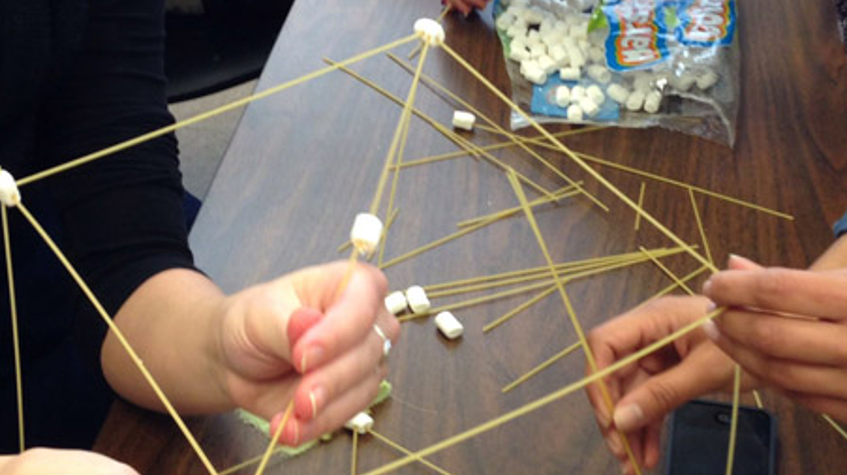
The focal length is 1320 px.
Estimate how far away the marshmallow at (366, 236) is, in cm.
71.9
